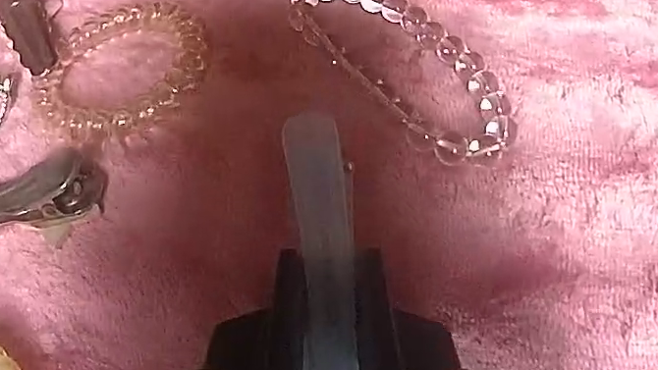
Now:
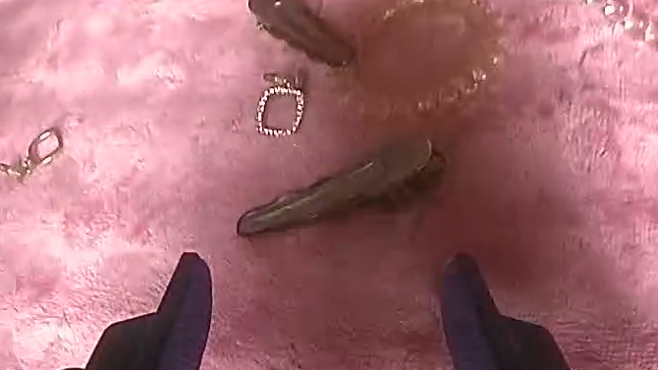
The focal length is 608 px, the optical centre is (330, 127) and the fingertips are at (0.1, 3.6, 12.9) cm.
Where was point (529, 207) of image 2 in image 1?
[169, 246]
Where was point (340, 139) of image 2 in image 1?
[26, 147]
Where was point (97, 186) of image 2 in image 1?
out of view
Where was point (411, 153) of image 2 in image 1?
[63, 172]
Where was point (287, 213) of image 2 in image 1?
out of view
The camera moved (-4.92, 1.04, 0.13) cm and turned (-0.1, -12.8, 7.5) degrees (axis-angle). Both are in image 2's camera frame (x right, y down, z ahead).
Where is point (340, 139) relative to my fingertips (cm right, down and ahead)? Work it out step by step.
Match in image 1: (26, 147)
Lens distortion: too large to triangulate
Estimated depth ~ 16.6 cm
Right of the camera = (x - centre x) * depth / focal length = (340 - 330) * 16.6 / 608 = 0.3 cm
Down from the camera = (y - centre y) * depth / focal length = (139 - 127) * 16.6 / 608 = 0.3 cm
Offset = (right, down, depth) - fingertips = (0.3, 0.3, 16.6) - (0.1, 3.6, 12.9) = (0.2, -3.3, 3.7) cm
Between the fingers? no
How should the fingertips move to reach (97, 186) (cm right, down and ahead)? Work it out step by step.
Match in image 1: out of view, so can't triangulate
Estimated depth ~ 18.7 cm
Right of the camera ~ -7.6 cm
Down from the camera ~ 1.9 cm
Offset = (right, down, depth) - fingertips = (-7.6, 1.9, 18.7) - (0.1, 3.6, 12.9) = (-7.7, -1.7, 5.8) cm
Between the fingers? no
